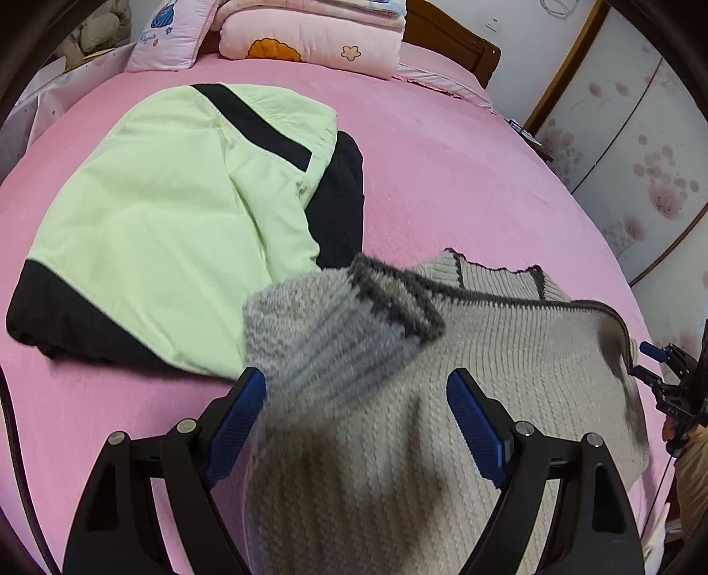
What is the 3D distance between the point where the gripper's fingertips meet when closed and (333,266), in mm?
67

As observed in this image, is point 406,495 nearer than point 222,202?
Yes

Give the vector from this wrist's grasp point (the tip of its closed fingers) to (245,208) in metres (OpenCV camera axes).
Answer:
(-0.074, -0.099, 0.042)

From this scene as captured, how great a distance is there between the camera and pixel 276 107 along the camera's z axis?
8.63 inches

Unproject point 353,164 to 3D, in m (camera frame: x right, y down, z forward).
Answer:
(0.001, -0.126, 0.232)

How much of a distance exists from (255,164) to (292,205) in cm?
6.6

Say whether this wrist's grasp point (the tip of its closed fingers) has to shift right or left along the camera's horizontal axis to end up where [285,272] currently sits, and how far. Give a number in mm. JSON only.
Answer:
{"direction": "left", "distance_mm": 37}

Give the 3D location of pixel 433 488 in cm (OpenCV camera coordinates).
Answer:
(4.3, 10.0, 11.4)

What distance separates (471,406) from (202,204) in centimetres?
19.6

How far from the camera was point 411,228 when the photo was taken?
270 mm

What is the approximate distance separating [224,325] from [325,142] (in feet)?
0.603

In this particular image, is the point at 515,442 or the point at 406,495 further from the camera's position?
the point at 406,495

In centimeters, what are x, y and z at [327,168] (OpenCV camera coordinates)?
(-2.1, -11.0, 20.8)

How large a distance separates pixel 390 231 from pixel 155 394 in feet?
0.780

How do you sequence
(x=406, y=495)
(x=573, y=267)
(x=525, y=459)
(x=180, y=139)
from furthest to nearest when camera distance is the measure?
(x=573, y=267)
(x=180, y=139)
(x=406, y=495)
(x=525, y=459)

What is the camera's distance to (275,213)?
16.5cm

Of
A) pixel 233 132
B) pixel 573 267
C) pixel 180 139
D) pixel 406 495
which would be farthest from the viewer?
pixel 573 267

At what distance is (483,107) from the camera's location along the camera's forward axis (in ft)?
3.190

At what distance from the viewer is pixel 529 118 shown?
4.456 feet

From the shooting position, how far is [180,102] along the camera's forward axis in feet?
0.582

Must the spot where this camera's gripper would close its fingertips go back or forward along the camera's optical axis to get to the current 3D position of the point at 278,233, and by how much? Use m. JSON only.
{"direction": "forward", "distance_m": 0.028}

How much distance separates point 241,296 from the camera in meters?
0.147

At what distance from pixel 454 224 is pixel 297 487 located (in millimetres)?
308

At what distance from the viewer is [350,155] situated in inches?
9.33

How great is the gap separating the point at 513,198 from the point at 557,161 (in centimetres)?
157.0

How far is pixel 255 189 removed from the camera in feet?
0.579

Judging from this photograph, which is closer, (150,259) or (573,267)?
(150,259)
